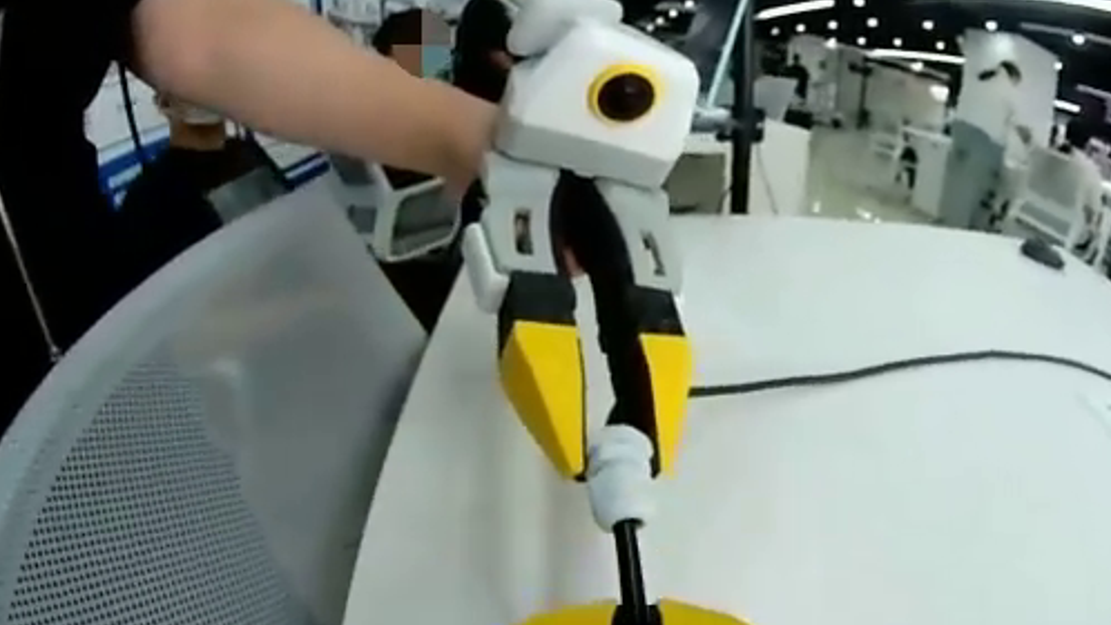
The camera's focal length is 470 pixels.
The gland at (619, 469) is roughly 2cm across.
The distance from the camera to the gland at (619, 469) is 13cm.
